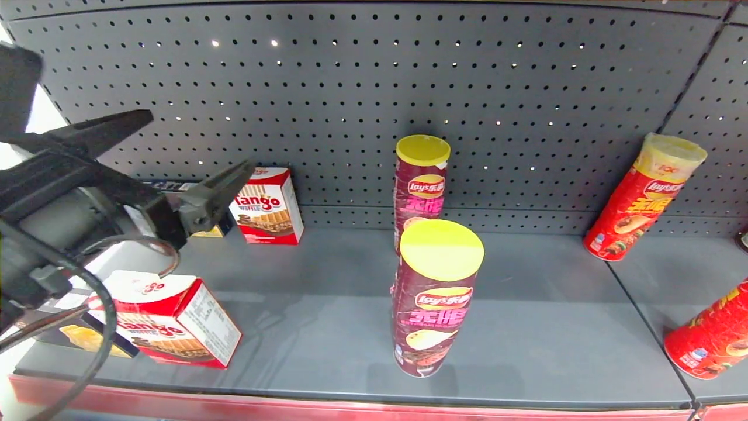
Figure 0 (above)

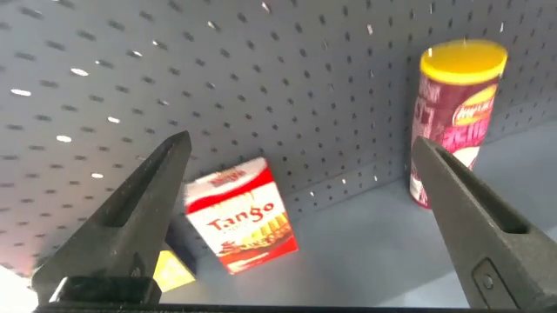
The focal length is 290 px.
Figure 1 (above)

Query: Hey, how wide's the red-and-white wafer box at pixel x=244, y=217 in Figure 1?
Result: 10.1 centimetres.
